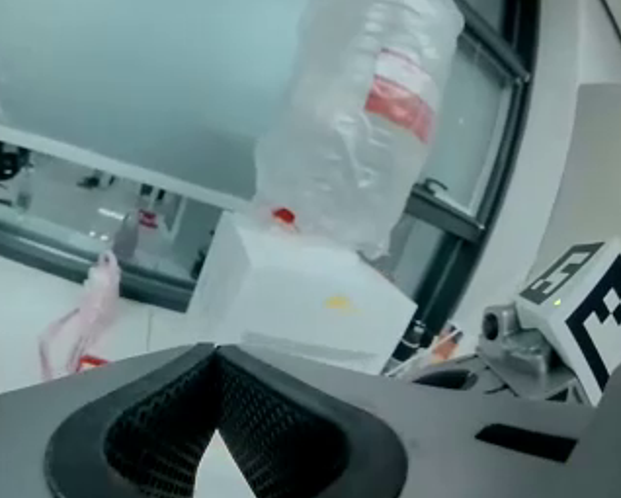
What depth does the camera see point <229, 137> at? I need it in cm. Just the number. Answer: 89.1
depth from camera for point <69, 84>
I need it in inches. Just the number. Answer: 23.7
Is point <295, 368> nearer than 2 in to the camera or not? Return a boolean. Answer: false
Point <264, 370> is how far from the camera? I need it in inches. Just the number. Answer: 3.7
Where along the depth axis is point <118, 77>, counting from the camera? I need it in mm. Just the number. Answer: 665
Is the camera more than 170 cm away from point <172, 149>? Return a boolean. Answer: false
